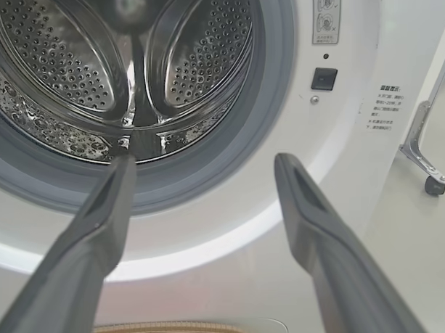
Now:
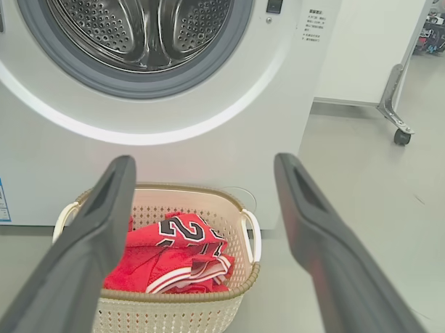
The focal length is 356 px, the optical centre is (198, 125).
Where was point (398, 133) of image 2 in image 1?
[430, 181]
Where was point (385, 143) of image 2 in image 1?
[413, 192]
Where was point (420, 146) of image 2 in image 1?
out of view
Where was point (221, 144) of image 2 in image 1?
[239, 264]
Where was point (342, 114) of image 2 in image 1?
hidden
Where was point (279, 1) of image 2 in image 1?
[332, 72]
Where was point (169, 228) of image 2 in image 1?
out of view
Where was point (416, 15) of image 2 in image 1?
[444, 45]
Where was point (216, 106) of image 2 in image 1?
[234, 219]
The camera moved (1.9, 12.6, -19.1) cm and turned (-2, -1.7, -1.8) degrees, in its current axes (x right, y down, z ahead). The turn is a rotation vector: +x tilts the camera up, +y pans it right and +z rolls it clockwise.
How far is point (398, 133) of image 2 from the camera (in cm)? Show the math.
In image 1: (430, 181)
Lens distortion: small
With the camera's turn undone = (430, 181) rotated by (2, 1.7, 1.8) degrees = (442, 177)
Parallax in x = 442 - 398 = 44 px
Pixels from centre = 442 - 198 = 244 px
Depth = (focal length · move right - pixels from centre · move ahead) / parallax = (356 · 1.9 - 244 · (-19.1)) / 44 = (676.4 - (-4660.4)) / 44 = 5336.8 / 44 = 121.3 cm
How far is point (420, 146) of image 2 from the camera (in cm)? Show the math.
In image 1: out of view, so can't triangulate
Depth ≈ 120.7 cm
